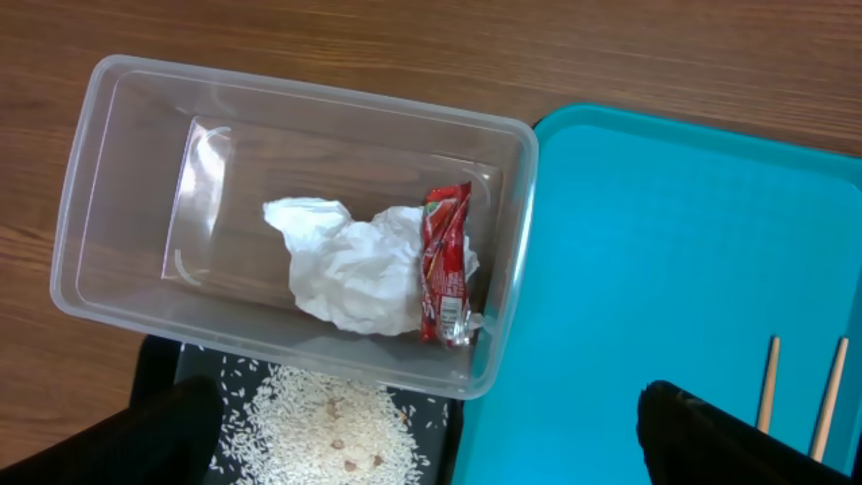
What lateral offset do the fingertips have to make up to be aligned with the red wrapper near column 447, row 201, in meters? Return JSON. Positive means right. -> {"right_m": 0.012}
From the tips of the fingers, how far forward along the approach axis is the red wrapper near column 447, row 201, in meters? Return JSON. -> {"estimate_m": 0.267}
